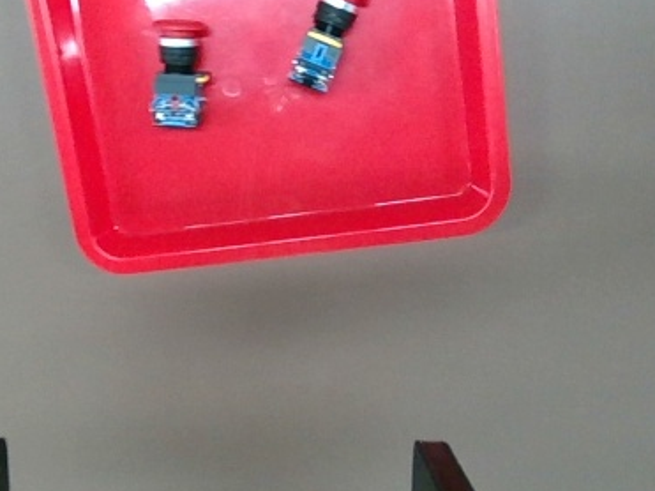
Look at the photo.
The distance from the camera to the red tray seen at [269, 242] comes out to fifty-two centimetres.
From where the picture was taken, pixel [459, 7] is about fifty centimetres away.
The camera sees pixel [117, 205] at a depth of fifty-four centimetres.
The estimated depth of pixel [650, 311] from the camera is fifty-seven centimetres.
In this image, the depth of pixel [7, 188] is roughly fifty-three centimetres.
The actual distance between pixel [7, 188] and the red tray seen at [269, 242] is close to twenty-two centimetres.
Between pixel [226, 149] and pixel [142, 249], the distance is ten centimetres.
Pixel [142, 249] sits fifty-three centimetres from the camera.
